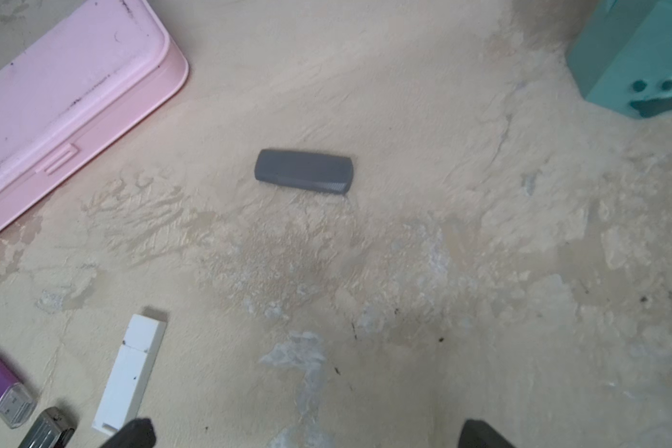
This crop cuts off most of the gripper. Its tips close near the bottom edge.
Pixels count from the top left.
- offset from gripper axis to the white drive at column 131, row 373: left 9.2 centimeters and down 3.8 centimeters
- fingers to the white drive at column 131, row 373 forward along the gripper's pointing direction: 6.2 centimeters
